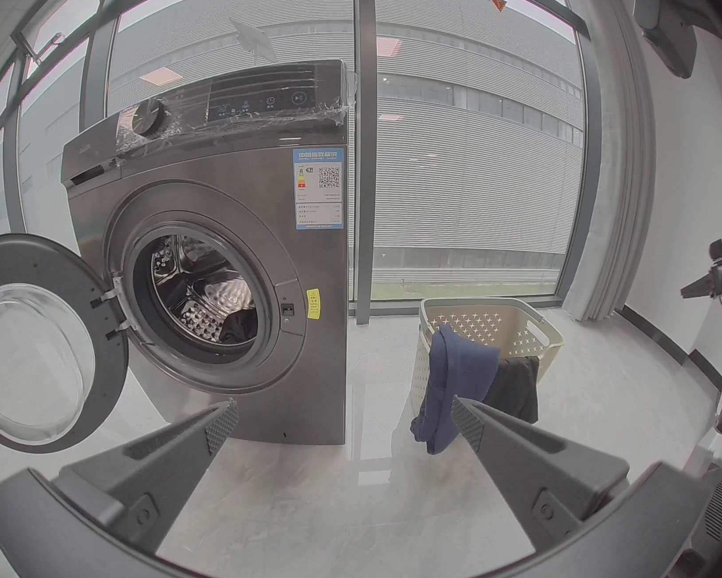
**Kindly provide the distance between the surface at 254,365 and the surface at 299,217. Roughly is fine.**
I get 31 centimeters.

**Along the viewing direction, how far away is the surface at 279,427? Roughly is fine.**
About 51 centimeters.

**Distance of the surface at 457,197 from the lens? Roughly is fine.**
108 centimeters from the camera.

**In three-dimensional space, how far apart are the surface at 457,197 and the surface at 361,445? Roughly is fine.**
That's roughly 115 centimeters.

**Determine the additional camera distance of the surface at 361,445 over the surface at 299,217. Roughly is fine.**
About 28 centimeters further away.

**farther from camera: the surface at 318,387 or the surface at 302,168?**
The surface at 318,387.

